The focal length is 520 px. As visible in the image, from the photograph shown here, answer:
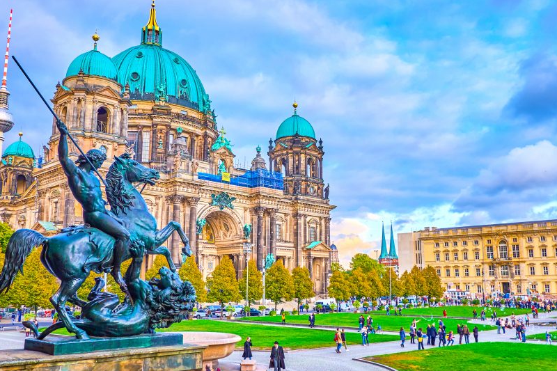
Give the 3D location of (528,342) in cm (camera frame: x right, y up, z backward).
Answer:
(1717, -1078, -3579)

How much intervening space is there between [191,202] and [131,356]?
6480 centimetres

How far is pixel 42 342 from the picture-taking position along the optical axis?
9.34m

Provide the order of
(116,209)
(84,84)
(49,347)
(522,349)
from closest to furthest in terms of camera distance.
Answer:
(49,347), (116,209), (522,349), (84,84)

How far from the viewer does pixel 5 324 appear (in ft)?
170

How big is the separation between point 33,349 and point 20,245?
2025 mm

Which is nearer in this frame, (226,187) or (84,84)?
(84,84)

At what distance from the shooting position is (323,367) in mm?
24748

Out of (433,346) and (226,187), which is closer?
(433,346)

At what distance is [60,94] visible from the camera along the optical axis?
6571 cm

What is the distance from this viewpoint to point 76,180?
1078cm

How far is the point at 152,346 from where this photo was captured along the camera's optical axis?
1027 cm

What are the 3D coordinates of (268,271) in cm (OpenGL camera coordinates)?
(-138, -1158, -6990)

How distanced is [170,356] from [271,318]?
4555cm

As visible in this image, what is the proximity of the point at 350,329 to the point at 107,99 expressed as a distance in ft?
139

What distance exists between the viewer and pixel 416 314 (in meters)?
61.5

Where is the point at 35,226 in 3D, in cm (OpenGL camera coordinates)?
(-2964, -501, -6263)

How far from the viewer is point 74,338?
9.59 m

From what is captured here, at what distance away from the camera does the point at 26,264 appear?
52322mm

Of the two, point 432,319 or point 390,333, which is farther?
point 432,319

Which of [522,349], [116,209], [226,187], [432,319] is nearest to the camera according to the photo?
[116,209]

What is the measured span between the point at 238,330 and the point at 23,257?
1219 inches

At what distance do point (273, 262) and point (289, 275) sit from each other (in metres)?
10.2
